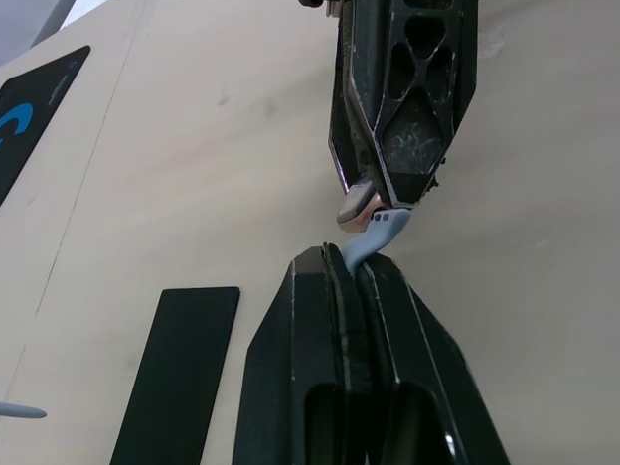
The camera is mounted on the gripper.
Point x=391, y=96 sits 0.082 m from the camera.
The strap at x=373, y=238 sits 0.083 m from the camera.
Point x=432, y=111 sits 0.082 m from the camera.
